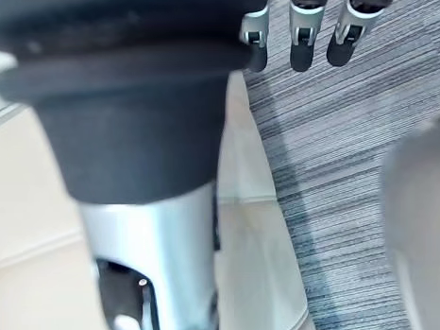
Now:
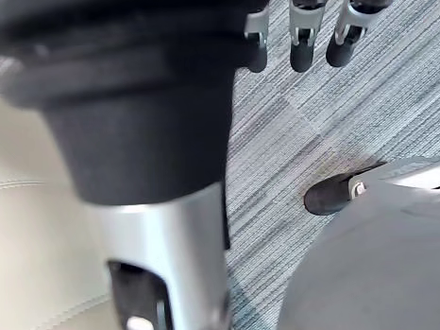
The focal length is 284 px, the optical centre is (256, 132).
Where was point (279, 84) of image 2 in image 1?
[433, 42]
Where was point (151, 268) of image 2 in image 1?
moved
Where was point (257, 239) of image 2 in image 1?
[345, 200]
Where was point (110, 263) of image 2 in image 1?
on the gripper
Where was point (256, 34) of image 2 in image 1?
on the gripper
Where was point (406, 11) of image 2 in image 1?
out of view
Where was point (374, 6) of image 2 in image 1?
on the gripper
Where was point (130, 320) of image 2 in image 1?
on the gripper
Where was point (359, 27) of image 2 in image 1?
on the gripper
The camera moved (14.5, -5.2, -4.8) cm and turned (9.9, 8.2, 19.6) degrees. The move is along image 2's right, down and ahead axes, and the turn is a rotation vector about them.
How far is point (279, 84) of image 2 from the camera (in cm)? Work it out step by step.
Same point in image 1: (433, 42)
Lens distortion: small
Corrected for the turn = (433, 42) rotated by (-9.9, -8.2, -19.6) degrees = (347, 56)
Shift in x = 347 - 279 = 68 px
Pixels from centre = 347 - 256 = 91 px
Depth = (focal length * move right - pixels from centre * move ahead) / shift = (284 * 14.5 - 91 * (-4.8)) / 68 = (4118 - (-436.8)) / 68 = 4554.8 / 68 = 67.0 cm
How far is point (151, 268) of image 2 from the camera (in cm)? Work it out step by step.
Same point in image 1: it moved, so can't triangulate
Depth by eye ~ 6.1 cm
